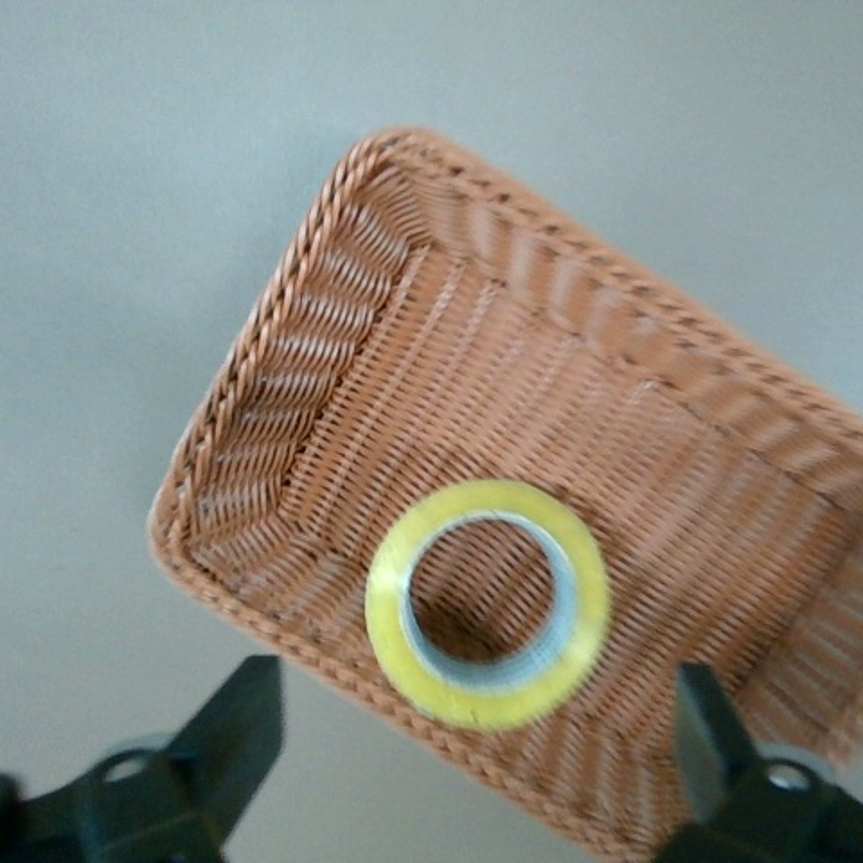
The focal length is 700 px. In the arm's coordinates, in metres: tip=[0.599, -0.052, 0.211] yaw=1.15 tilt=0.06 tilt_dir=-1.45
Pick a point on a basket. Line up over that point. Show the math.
Basket: at (439, 337)
Spot straight below the gripper: (521, 528)
Gap right in the picture ≈ -0.036 m
Gap up in the picture ≈ 0.090 m
Picture right, in the arm's axes = (cos(yaw), sin(yaw)) = (cos(1.15), sin(1.15)) = (0.408, 0.913)
Picture up, in the arm's axes = (-sin(yaw), cos(yaw)) = (-0.913, 0.408)
Move = gap right × picture right + gap up × picture up = -0.036 × (0.408, 0.913) + 0.090 × (-0.913, 0.408) = (-0.097, 0.004) m
New position = tip + move = (0.599, -0.052) + (-0.097, 0.004) = (0.502, -0.048) m
Length of the move = √((-0.097)² + 0.004²) = 0.097 m
Lined up before the move (within 0.02 m)? 0.097 ≥ 0.02, so no
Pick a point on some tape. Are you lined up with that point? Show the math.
Tape: at (488, 696)
Spot straight below the gripper: (521, 528)
Gap right in the picture ≈ -0.012 m
Gap up in the picture ≈ -0.060 m
Picture right, in the arm's axes = (cos(yaw), sin(yaw)) = (cos(1.15), sin(1.15)) = (0.408, 0.913)
Picture up, in the arm's axes = (-sin(yaw), cos(yaw)) = (-0.913, 0.408)
Move = gap right × picture right + gap up × picture up = -0.012 × (0.408, 0.913) + (-0.060) × (-0.913, 0.408) = (0.050, -0.035) m
New position = tip + move = (0.599, -0.052) + (0.050, -0.035) = (0.649, -0.087) m
Length of the move = √(0.050² + (-0.035)²) = 0.061 m
Lined up (within 0.02 m)? 0.061 ≥ 0.02, so no
